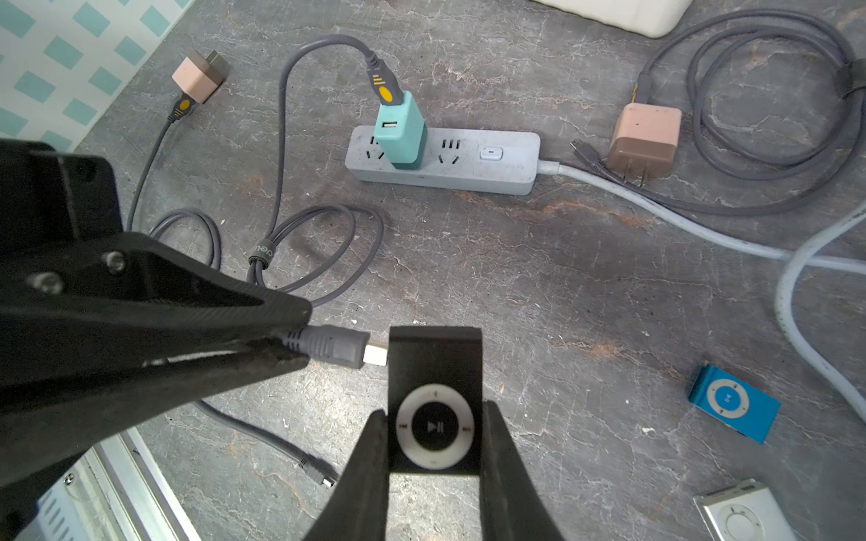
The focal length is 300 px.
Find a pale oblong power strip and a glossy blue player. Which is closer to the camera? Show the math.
Pale oblong power strip: pixel (468, 163), depth ≈ 25.9 cm
Glossy blue player: pixel (733, 403), depth ≈ 19.6 cm
Depths: 19.6 < 25.9
Closer: glossy blue player
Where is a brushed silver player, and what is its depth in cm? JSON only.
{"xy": [735, 515], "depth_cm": 18.5}
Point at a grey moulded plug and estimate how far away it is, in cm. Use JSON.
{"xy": [335, 349], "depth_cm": 9.4}
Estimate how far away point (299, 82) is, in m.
0.364
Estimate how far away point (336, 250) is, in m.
0.301
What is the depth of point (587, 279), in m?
0.243
